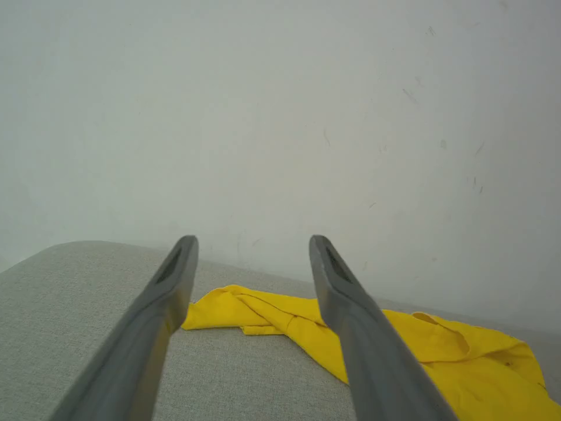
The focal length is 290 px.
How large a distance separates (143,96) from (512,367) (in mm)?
642

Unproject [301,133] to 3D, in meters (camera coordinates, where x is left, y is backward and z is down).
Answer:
(-0.036, -0.509, -0.135)

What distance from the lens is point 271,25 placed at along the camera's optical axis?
451 millimetres

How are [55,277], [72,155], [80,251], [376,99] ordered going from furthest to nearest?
[72,155] → [376,99] → [80,251] → [55,277]

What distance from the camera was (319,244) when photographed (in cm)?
10.1

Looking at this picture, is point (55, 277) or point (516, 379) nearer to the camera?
point (516, 379)

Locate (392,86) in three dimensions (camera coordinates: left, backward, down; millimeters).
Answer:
(-183, -474, -203)

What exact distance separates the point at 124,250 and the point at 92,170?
0.697 ft

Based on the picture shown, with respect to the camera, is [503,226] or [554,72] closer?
[554,72]

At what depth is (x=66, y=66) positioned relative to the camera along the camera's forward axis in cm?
47.9

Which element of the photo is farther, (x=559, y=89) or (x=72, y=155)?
(x=72, y=155)

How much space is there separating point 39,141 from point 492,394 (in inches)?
30.78

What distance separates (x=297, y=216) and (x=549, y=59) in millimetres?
480

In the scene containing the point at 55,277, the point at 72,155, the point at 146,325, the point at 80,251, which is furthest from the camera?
the point at 72,155

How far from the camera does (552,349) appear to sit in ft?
1.389

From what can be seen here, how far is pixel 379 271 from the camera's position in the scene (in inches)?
23.59

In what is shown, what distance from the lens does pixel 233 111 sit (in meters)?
0.500

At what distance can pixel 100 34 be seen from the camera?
0.460 meters

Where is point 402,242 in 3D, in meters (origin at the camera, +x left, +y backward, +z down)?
(-0.236, -0.574, 0.062)

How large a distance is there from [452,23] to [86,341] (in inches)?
24.99

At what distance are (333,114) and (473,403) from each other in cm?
41.7

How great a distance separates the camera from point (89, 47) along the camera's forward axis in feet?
1.532

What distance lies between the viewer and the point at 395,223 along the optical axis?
0.560 m
